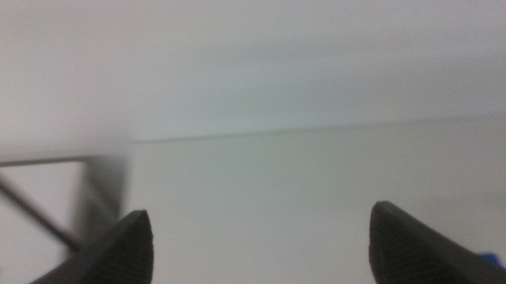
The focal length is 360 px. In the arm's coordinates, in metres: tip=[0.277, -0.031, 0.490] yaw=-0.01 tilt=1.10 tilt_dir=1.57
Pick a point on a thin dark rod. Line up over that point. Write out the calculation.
Thin dark rod: pixel (16, 198)
Spot straight below the gripper: below the picture
Error right in the picture ≈ -0.313 m
Error up in the picture ≈ 0.197 m
Picture right, in the arm's axes = (cos(yaw), sin(yaw)) = (cos(-0.01), sin(-0.01)) = (1.000, -0.010)
Picture up, in the arm's axes = (-sin(yaw), cos(yaw)) = (0.010, 1.000)
Move = error right × picture right + error up × picture up = -0.313 × (1.000, -0.010) + 0.197 × (0.010, 1.000) = (-0.311, 0.200) m
New position = tip + move = (0.277, -0.031) + (-0.311, 0.200) = (-0.034, 0.169) m
Distance to move = √((-0.311)² + 0.200²) = 0.370 m
Lined up before moving (within 0.02 m)? 0.370 ≥ 0.02, so no
